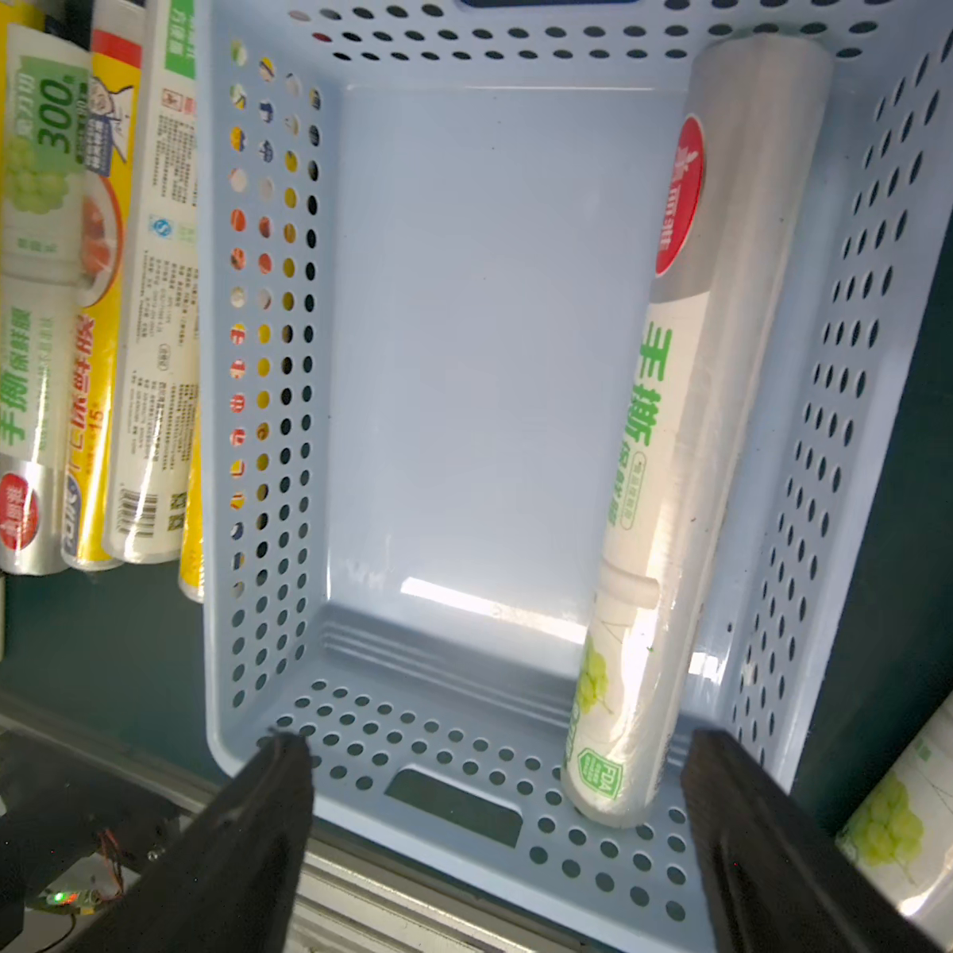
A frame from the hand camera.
Input: How far am I from the blue basket at (441, 283), measured at the fingertips?
Output: Roughly 22.2 cm.
